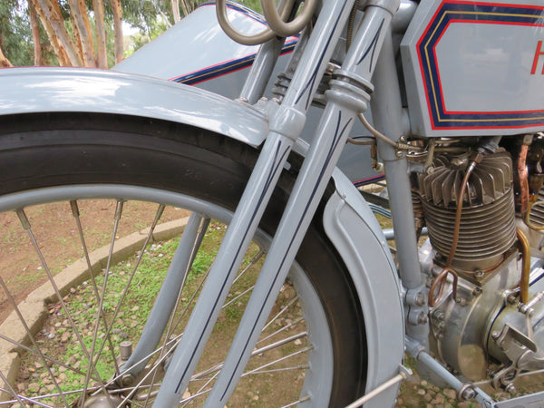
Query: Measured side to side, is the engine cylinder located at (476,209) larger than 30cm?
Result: no
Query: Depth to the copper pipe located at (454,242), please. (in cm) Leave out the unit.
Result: 59
